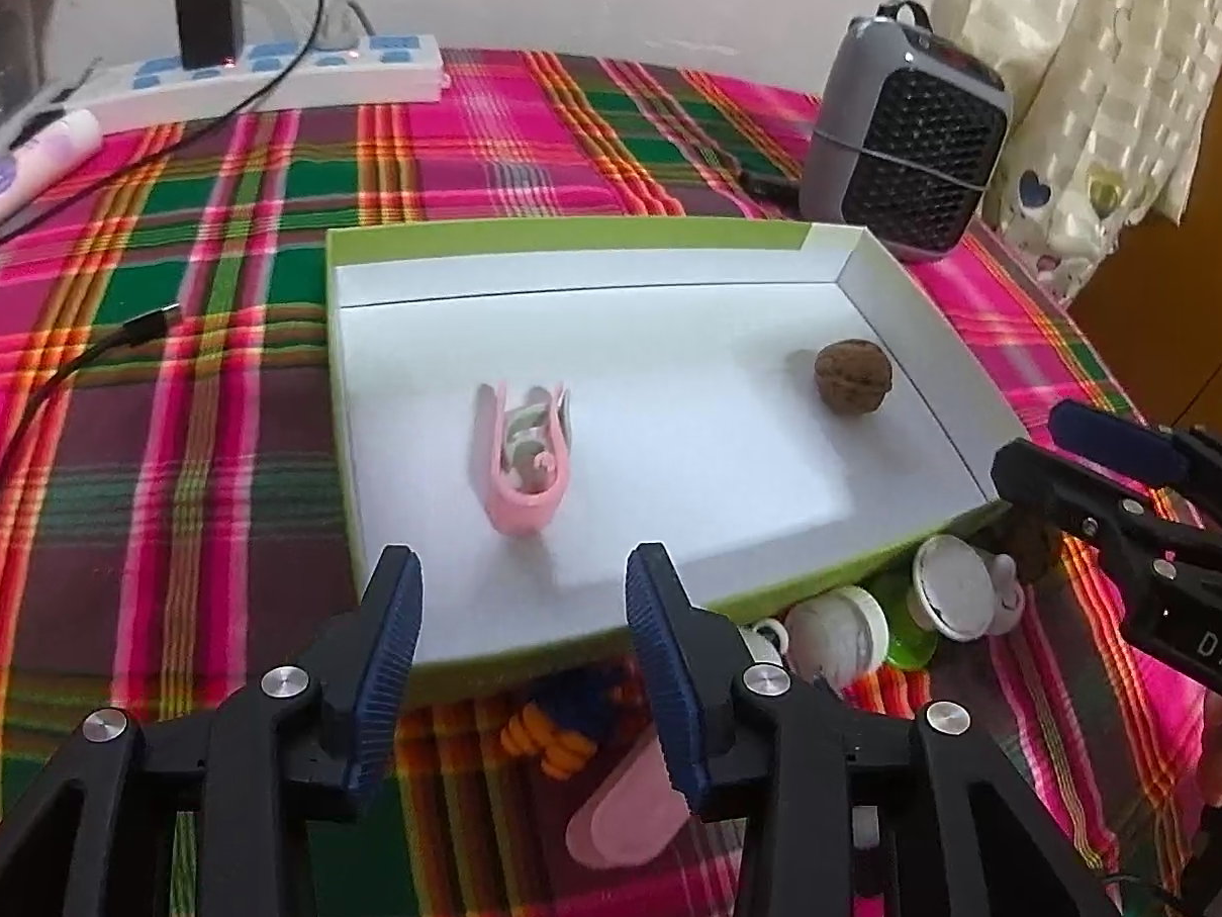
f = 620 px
[request] To sit in the horizontal centre of the image, should the grey heater move right or left?
A) right
B) left
[reply] B) left
[request] To head to the grey heater, should the pink clip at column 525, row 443 move down or up in the image?
A) down
B) up
[reply] B) up
[request] If the gripper picked up the grey heater, would it bring it closer to the camera or farther from the camera to place it at the white lid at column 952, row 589?
A) closer
B) farther
[reply] A) closer
